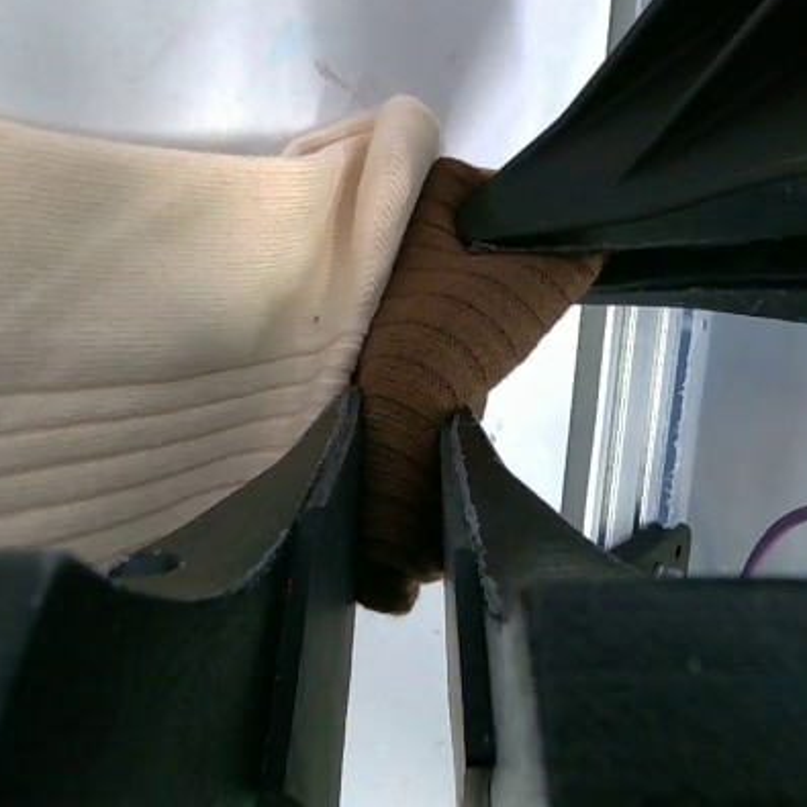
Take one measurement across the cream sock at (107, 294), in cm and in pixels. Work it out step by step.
Real size ~ 7.1 cm
Edge pixels: (101, 561), (111, 142)
Apparent size = sqrt((111 - 101)**2 + (561 - 142)**2) = 419 px
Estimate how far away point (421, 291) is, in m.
0.16
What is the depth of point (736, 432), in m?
0.40
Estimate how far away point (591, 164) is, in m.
0.15
